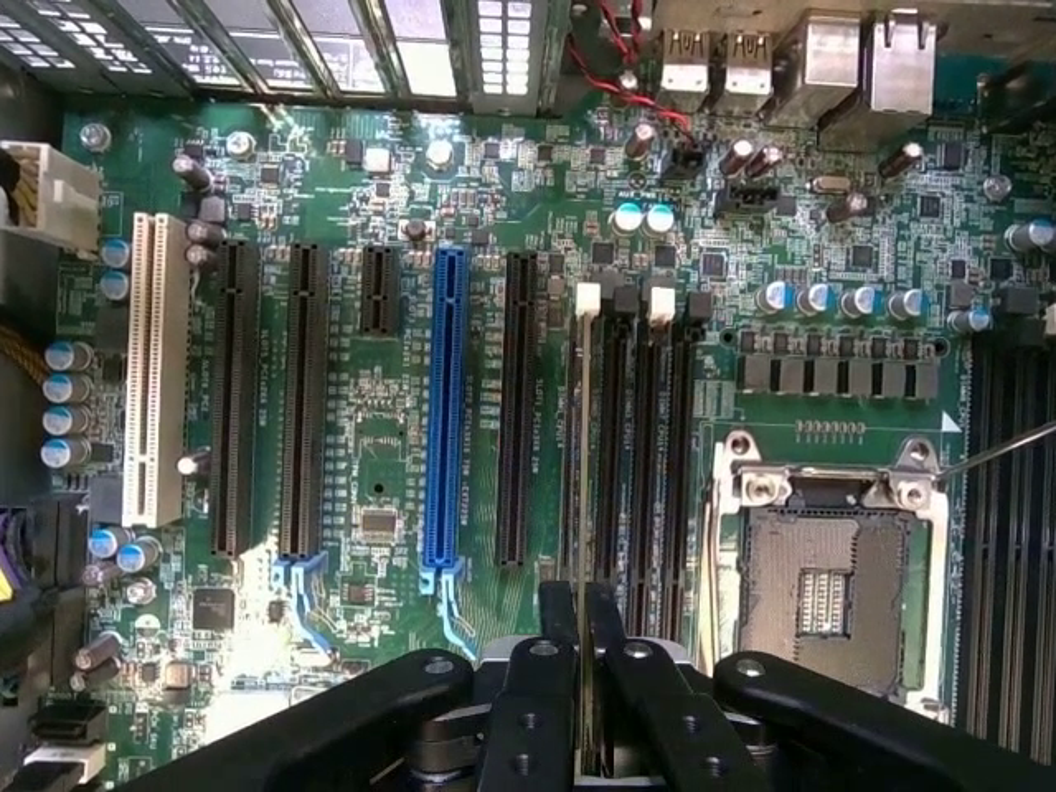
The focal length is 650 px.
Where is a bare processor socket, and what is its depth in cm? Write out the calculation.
Pixel: (824, 578)
Endpoints: (702, 566), (946, 577)
Size in the image = √((946 - 702)² + (577 - 566)²) = 244 px
True size ≈ 7.6 cm
Depth = focal length · true size / size in the image = 650 · 7.6 / 244 = 20.2 cm
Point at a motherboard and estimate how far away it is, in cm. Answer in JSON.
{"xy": [378, 495], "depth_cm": 19.2}
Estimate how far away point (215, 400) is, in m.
0.18
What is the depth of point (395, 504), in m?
0.19
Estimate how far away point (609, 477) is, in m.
0.19
